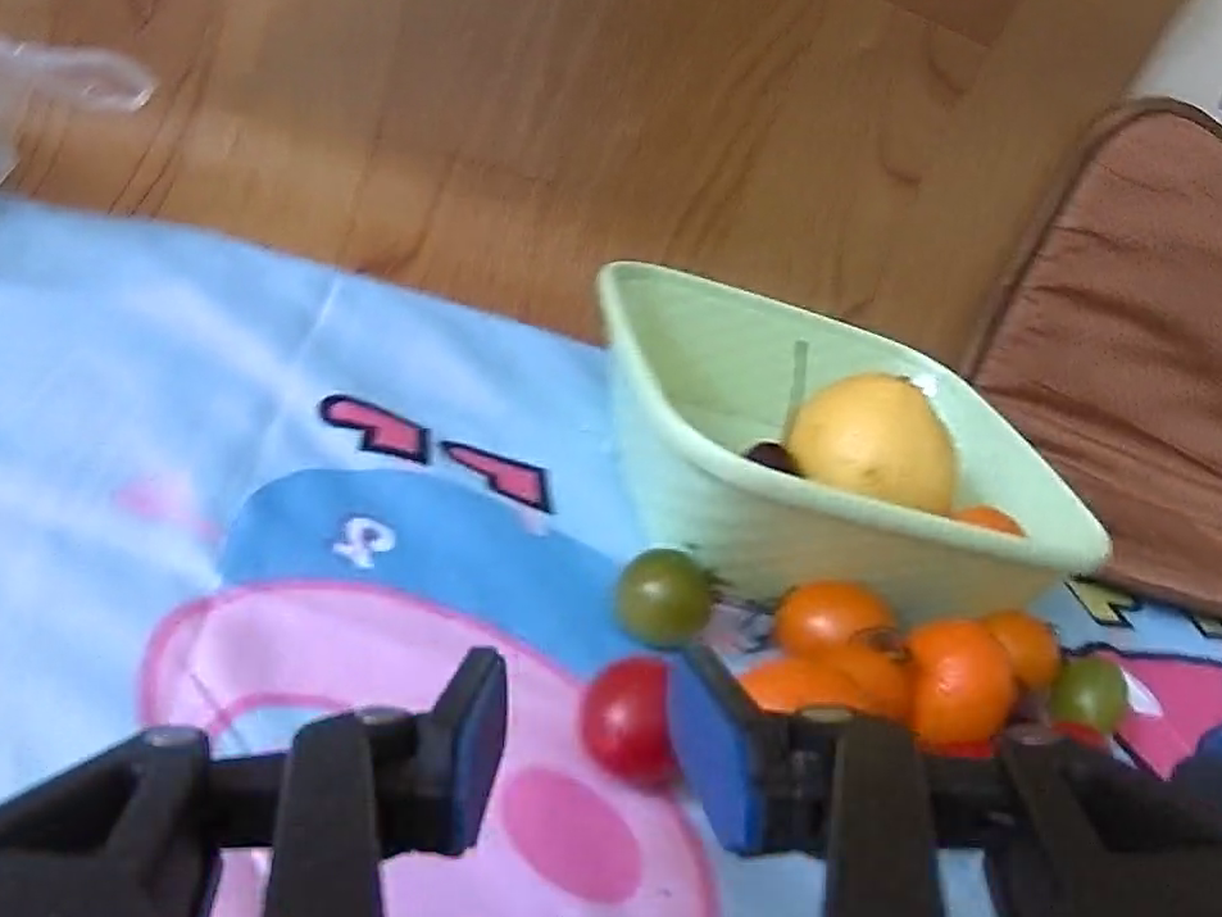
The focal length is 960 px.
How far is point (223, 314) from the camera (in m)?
0.328
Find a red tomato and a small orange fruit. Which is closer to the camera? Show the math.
Red tomato: at (626, 739), depth ≈ 20.6 cm
Small orange fruit: at (1039, 668), depth ≈ 27.8 cm
Comparison: 20.6 < 27.8
Closer to the camera: red tomato
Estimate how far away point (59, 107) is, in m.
0.353
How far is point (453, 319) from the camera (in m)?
0.393
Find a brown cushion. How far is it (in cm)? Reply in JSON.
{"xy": [1195, 339], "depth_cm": 49.4}
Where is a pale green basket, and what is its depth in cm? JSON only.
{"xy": [696, 350], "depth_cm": 40.1}
